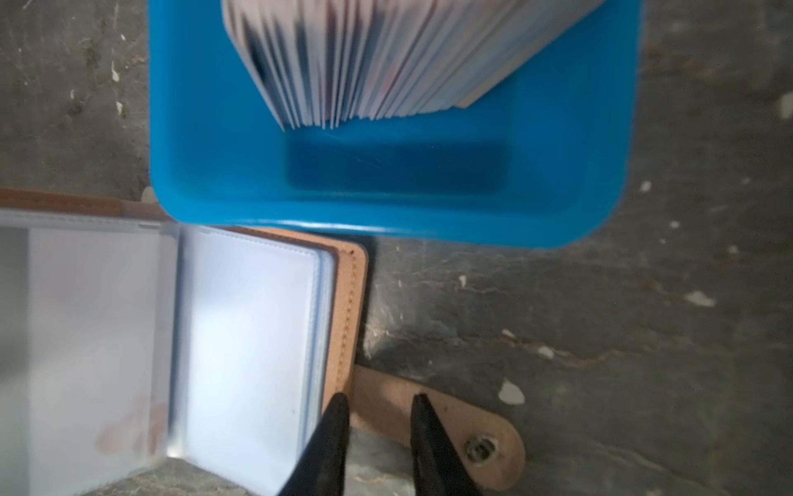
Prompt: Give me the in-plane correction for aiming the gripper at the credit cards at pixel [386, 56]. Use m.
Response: 0.000m right, 0.095m up

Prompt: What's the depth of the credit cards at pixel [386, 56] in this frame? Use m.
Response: 0.053m

